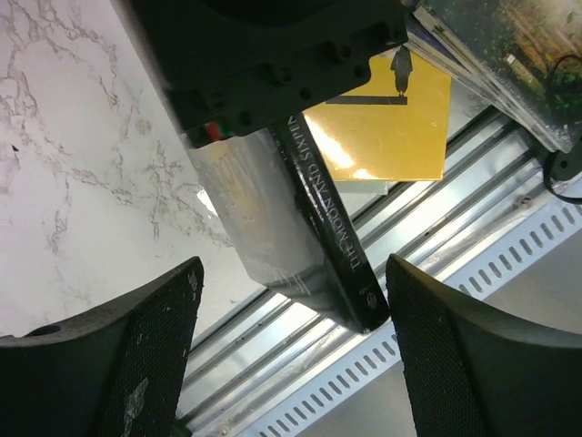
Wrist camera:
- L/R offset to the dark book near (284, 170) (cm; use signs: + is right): -0.2
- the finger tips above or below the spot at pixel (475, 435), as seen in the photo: above
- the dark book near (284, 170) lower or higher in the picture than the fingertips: higher
